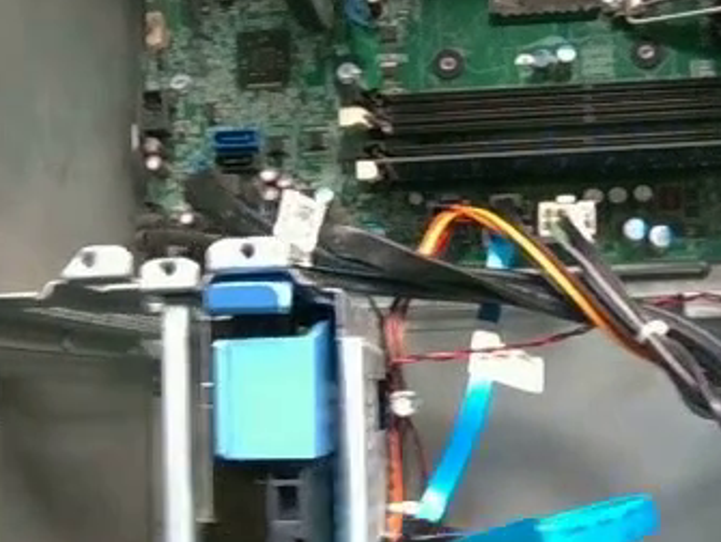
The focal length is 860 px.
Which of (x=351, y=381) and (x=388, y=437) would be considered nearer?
(x=351, y=381)

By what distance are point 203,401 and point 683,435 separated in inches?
8.35

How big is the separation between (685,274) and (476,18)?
12.8cm

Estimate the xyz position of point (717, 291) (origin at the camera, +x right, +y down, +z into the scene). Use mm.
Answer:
(135, 8, 318)

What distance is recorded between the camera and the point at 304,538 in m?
0.187

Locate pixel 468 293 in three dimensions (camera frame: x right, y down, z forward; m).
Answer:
(0.034, 0.007, 0.272)

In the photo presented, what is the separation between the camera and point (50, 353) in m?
0.270

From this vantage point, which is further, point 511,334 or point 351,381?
point 511,334

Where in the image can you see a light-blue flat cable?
[543,534]

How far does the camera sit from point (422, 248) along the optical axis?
286mm

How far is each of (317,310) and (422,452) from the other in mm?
154

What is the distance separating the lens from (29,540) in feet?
0.800

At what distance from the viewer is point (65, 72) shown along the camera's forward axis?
0.953 ft

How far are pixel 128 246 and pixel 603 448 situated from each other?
0.200m

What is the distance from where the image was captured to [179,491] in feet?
0.618

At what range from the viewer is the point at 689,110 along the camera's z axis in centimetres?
31.6

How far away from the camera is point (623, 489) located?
327mm
